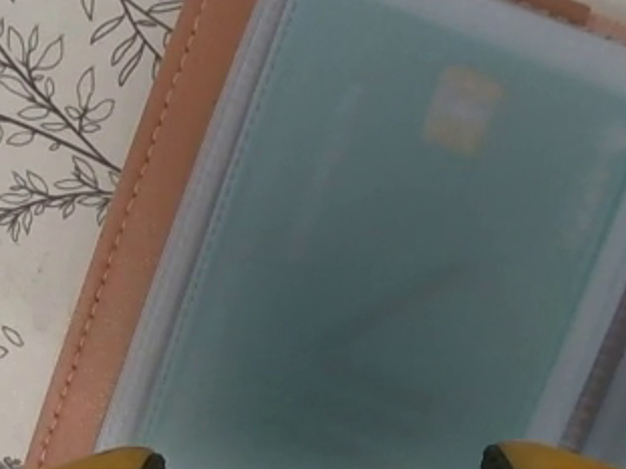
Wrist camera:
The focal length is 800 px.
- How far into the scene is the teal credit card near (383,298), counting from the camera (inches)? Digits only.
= 4.6
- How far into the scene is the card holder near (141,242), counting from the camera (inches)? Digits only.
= 5.0
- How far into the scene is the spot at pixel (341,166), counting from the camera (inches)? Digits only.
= 4.5
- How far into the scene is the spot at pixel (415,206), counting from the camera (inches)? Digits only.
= 4.5
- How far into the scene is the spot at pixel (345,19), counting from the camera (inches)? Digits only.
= 4.4
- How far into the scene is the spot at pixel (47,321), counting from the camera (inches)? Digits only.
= 5.2
